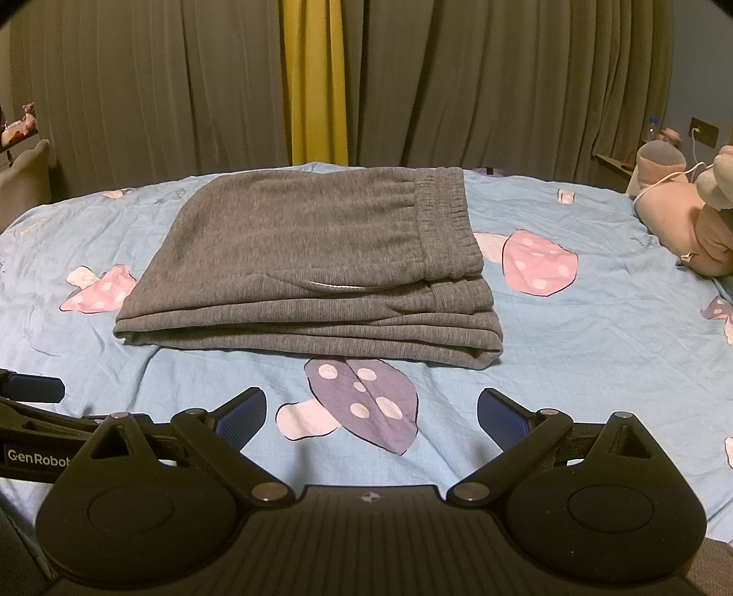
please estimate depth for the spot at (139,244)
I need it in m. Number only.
0.383

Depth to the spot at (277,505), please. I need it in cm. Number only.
5.5

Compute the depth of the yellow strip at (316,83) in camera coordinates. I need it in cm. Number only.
96.2

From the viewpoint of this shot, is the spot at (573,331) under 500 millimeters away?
Yes

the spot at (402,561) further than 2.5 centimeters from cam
Yes

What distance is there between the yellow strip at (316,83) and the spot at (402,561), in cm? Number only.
124.5

